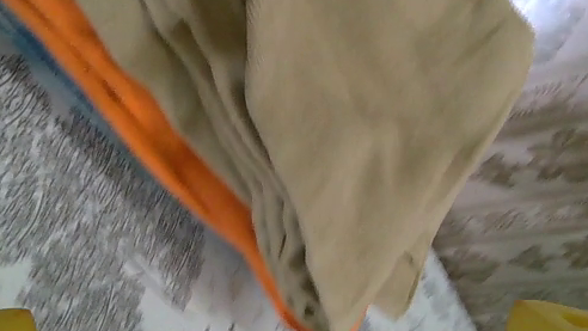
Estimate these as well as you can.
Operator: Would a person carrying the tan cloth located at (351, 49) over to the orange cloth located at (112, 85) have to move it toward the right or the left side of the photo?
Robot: left
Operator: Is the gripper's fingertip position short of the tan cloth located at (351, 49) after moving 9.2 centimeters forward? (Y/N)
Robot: Y
